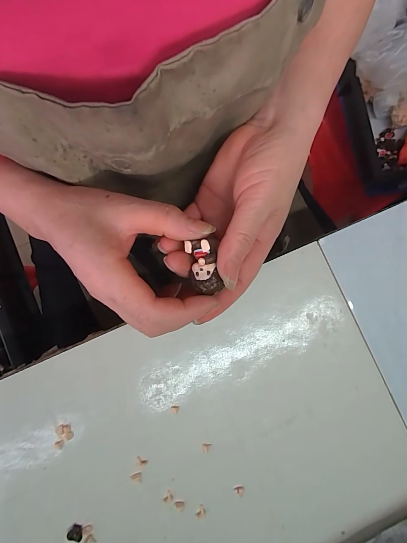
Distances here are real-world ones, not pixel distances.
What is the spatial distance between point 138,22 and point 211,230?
4.37 inches

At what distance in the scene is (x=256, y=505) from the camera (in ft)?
0.757

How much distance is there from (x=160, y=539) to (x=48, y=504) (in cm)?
9.3

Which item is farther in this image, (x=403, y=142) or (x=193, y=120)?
(x=403, y=142)

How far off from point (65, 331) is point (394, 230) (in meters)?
0.404

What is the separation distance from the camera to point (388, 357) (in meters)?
0.250

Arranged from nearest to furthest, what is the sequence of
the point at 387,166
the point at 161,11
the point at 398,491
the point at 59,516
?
1. the point at 161,11
2. the point at 59,516
3. the point at 398,491
4. the point at 387,166

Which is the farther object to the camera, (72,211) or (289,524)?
(289,524)

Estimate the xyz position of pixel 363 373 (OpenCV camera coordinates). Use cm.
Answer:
(14.2, 9.1, 25.0)

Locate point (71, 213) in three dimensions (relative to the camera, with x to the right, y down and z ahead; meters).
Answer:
(-0.086, -0.038, 0.182)

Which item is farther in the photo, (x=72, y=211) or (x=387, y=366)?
(x=387, y=366)

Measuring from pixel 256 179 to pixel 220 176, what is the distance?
1.85 inches

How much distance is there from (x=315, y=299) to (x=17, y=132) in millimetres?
251

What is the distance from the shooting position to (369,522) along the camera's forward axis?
0.235 meters

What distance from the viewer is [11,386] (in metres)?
0.226

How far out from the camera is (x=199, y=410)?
0.775 feet

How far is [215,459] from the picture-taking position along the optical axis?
231 mm

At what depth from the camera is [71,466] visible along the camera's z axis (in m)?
0.222

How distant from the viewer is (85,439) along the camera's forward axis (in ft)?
0.739

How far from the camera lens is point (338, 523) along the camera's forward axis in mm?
234

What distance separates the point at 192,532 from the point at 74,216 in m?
0.259

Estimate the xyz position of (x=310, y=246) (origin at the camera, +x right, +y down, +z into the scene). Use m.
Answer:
(0.099, -0.023, 0.261)

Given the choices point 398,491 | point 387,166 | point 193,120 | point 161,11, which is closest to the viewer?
point 161,11
